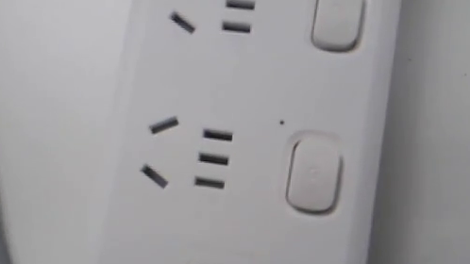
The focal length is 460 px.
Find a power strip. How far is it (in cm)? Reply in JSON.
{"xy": [226, 258], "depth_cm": 11.0}
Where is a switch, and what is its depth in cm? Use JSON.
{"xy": [338, 23], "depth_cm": 11.6}
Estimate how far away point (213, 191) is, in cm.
11.2
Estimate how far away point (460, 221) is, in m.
0.141
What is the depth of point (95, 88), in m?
0.156
